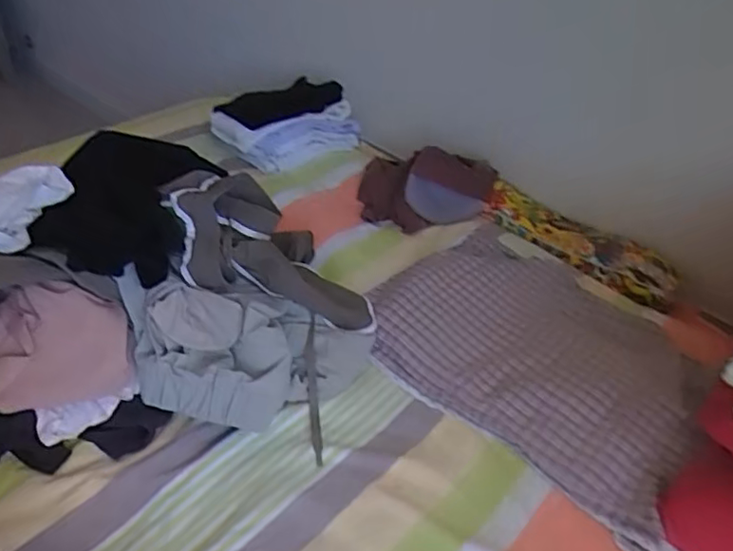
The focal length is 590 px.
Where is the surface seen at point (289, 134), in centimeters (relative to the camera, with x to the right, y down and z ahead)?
(-14.0, -25.5, 107.3)

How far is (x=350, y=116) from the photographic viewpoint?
111.2 cm

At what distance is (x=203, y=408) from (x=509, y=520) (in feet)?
1.082

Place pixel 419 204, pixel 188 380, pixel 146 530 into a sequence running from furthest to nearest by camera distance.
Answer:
pixel 419 204
pixel 188 380
pixel 146 530

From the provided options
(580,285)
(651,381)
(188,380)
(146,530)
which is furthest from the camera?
(580,285)

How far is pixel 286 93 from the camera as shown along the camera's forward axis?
3.962 ft

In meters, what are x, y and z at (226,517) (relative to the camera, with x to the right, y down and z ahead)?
(-0.133, 0.230, 0.565)

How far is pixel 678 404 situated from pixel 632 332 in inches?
5.17

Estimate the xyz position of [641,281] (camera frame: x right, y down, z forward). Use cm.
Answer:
(43.3, 1.0, 93.3)

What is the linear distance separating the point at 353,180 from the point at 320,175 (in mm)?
84

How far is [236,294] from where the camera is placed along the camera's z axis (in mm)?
681

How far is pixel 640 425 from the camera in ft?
2.209

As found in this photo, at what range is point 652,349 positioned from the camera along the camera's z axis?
0.778m

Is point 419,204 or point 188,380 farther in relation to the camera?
point 419,204

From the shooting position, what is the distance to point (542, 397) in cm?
69.7

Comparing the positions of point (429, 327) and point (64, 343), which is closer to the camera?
point (64, 343)

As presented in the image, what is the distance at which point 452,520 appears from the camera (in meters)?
0.585

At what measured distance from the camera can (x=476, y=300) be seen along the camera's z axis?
0.828m

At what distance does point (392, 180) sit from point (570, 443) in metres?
0.534

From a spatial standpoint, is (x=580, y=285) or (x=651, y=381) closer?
(x=651, y=381)

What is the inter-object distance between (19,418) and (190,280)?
22.0 cm

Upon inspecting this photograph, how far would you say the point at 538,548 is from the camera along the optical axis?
1.869ft

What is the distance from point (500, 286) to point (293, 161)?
48.6 centimetres
